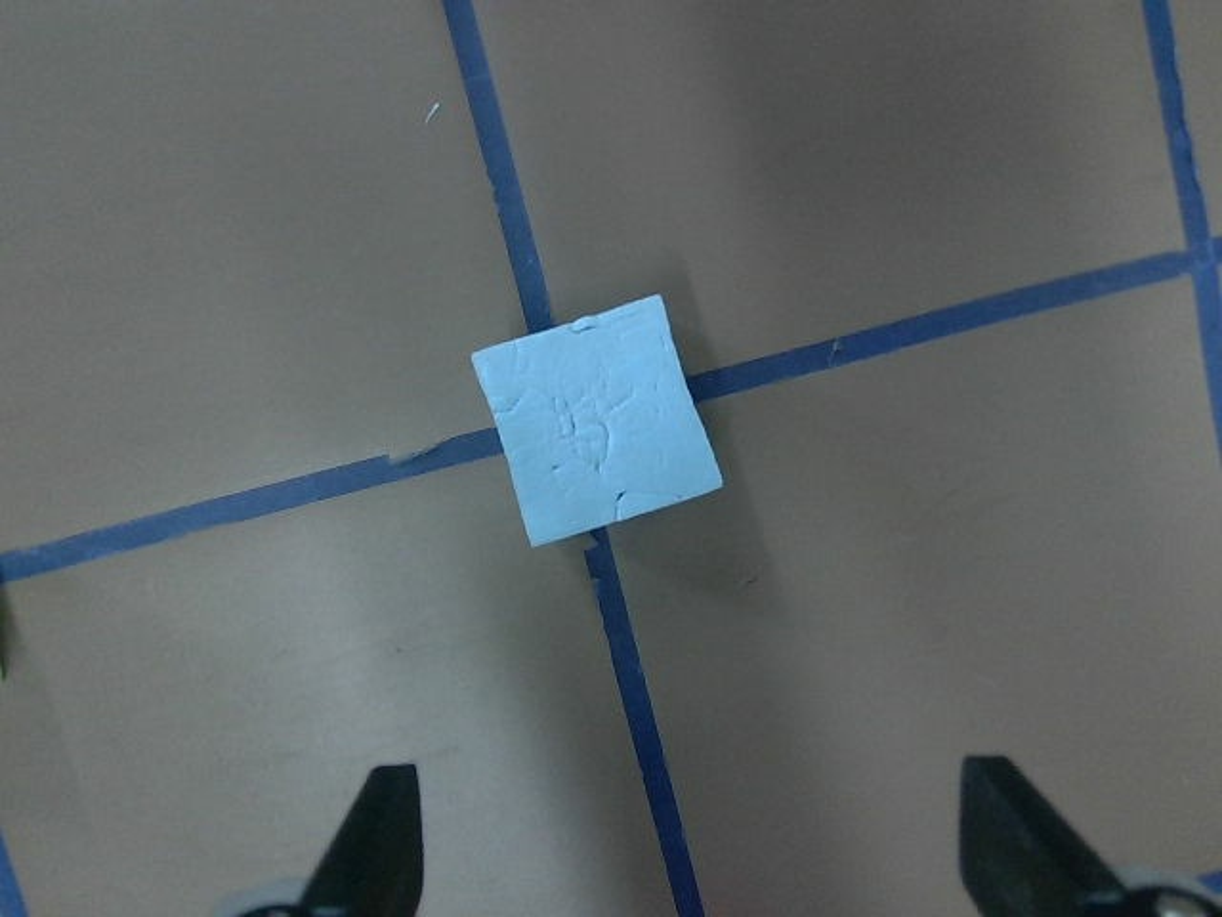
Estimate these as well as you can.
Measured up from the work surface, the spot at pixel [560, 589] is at 0 mm.
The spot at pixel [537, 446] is 59 mm above the work surface.
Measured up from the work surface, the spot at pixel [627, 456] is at 59 mm.
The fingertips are 163 mm off the work surface.
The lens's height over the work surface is 317 mm.
